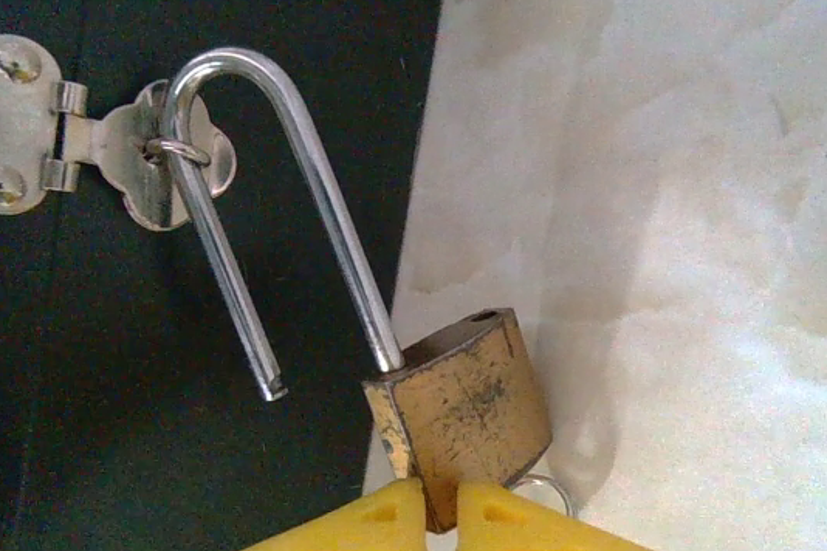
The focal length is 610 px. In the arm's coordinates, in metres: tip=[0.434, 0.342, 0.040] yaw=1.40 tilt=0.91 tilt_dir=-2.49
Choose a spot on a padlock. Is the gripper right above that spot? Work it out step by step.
Padlock: at (459, 409)
Where the gripper would land: (536, 486)
Offset right in the picture ≈ 0.002 m
Offset up in the picture ≈ 0.016 m
Picture right, in the arm's axes = (cos(yaw), sin(yaw)) = (cos(1.40), sin(1.40)) = (0.170, 0.985)
Picture up, in the arm's axes = (-sin(yaw), cos(yaw)) = (-0.985, 0.170)
Move = offset right * picture right + offset up * picture up = 0.002 * (0.170, 0.985) + 0.016 * (-0.985, 0.170) = (-0.015, 0.005) m
Goal = tip + move = (0.434, 0.342) + (-0.015, 0.005) = (0.419, 0.347) m
Distance to move = sqrt((-0.015)^2 + 0.005^2) = 0.016 m
Lined up (within 0.02 m)? 0.016 < 0.02, so yes
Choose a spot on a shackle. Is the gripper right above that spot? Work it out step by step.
Shackle: at (225, 61)
Where the gripper would land: (536, 486)
Offset right in the picture ≈ -0.014 m
Offset up in the picture ≈ 0.068 m
Picture right, in the arm's axes = (cos(yaw), sin(yaw)) = (cos(1.40), sin(1.40)) = (0.170, 0.985)
Picture up, in the arm's axes = (-sin(yaw), cos(yaw)) = (-0.985, 0.170)
Move = offset right * picture right + offset up * picture up = -0.014 * (0.170, 0.985) + 0.068 * (-0.985, 0.170) = (-0.069, -0.002) m
Goal = tip + move = (0.434, 0.342) + (-0.069, -0.002) = (0.365, 0.340) m
Distance to move = sqrt((-0.069)^2 + (-0.002)^2) = 0.069 m
Lined up (within 0.02 m)? 0.069 >= 0.02, so no
